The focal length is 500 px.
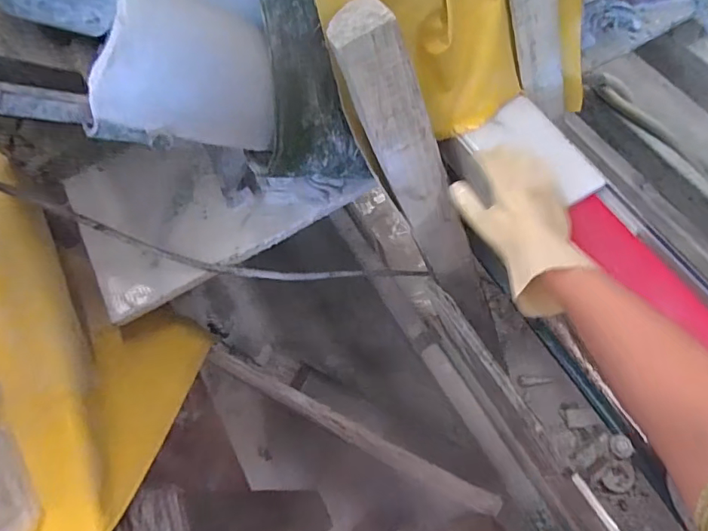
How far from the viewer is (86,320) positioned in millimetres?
727

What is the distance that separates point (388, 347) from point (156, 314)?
2.229 ft

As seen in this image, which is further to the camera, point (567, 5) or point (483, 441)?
point (483, 441)

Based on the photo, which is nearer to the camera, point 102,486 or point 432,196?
point 102,486

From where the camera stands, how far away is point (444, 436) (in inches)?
48.35

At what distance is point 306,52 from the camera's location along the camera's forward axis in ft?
1.617

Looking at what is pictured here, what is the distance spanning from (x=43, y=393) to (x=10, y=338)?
0.082 m

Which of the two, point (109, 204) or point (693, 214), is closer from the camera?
point (109, 204)

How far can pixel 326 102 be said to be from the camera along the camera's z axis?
0.527 metres

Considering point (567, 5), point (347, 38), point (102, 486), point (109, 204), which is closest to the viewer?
point (347, 38)

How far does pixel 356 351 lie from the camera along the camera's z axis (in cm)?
134.6

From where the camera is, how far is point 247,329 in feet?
4.528

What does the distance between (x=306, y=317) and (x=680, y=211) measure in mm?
1031

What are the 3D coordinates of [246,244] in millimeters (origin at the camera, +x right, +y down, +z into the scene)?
(-136, -29, 666)

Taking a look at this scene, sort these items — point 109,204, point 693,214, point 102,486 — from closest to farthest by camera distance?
1. point 102,486
2. point 109,204
3. point 693,214

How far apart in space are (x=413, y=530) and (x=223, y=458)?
459mm

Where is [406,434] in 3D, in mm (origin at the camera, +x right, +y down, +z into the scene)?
(137, 421, 1266)

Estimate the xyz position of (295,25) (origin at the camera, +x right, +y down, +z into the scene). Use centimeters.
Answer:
(-5.4, -23.0, 47.8)

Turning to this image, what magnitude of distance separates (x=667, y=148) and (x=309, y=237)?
102.2cm

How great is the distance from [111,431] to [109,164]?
0.396 m

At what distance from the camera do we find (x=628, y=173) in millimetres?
1369

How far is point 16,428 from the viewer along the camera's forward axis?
0.533m

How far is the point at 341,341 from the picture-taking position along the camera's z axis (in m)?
1.357
